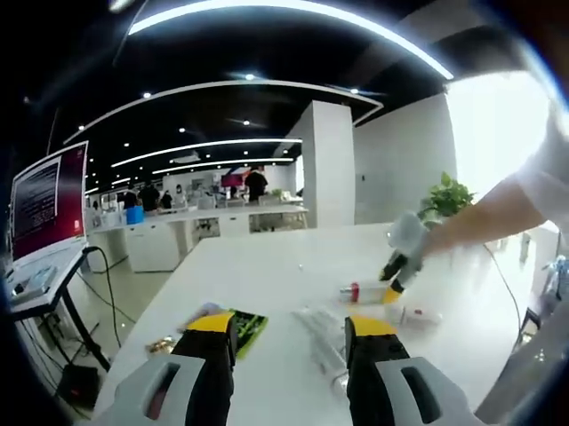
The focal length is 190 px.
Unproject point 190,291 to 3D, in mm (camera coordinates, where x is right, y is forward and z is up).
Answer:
(-279, 442, -165)

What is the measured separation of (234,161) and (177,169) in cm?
181.1

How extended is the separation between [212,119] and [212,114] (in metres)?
0.195

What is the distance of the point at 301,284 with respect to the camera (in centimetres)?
48.6

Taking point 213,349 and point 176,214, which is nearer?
point 213,349

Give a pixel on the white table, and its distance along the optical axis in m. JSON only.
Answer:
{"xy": [267, 275], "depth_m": 0.549}

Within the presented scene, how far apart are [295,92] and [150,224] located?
9.842ft

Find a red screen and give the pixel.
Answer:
[41,200]

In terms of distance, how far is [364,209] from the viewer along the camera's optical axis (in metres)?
3.485

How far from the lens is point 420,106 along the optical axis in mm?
1779

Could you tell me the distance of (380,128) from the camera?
269.8cm

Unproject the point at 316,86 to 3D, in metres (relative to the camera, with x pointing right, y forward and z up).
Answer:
(0.345, 2.157, 2.148)

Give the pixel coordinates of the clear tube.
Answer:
(318, 330)

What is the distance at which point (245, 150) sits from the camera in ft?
16.129

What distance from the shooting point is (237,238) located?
102.5 centimetres

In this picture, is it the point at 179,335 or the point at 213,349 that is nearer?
the point at 213,349

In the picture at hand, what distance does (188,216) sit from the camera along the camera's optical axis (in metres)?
2.393

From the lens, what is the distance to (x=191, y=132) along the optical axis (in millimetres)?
3536

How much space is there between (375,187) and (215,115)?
340.5cm

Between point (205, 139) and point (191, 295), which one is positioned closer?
point (191, 295)
